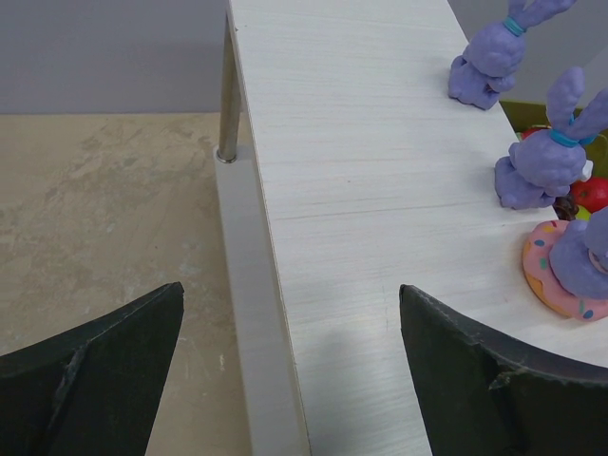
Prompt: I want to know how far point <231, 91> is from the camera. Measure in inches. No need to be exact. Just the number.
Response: 17

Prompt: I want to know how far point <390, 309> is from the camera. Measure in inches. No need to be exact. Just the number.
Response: 8

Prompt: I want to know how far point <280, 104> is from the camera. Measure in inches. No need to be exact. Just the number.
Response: 9

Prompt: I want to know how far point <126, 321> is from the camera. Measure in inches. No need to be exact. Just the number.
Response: 4

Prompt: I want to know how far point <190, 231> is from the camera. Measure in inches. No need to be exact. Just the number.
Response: 21

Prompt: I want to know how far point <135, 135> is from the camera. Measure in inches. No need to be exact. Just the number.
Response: 23

